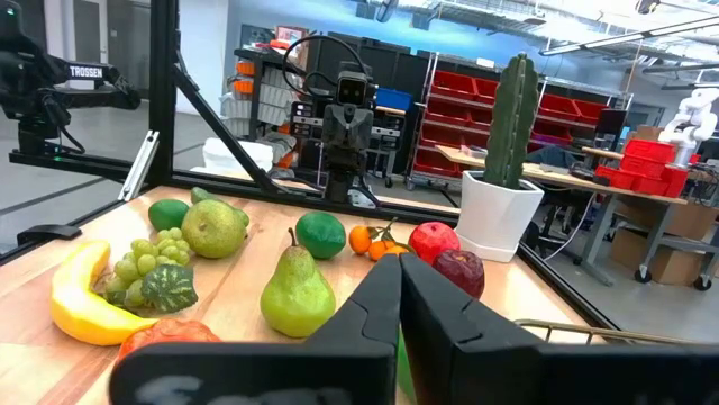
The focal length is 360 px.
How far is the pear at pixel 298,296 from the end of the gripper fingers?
About 26.1 cm

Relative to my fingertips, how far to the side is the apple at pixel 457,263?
Right 10.3 cm

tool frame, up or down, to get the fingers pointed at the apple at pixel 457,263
Down

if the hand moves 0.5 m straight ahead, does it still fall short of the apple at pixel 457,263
Nope

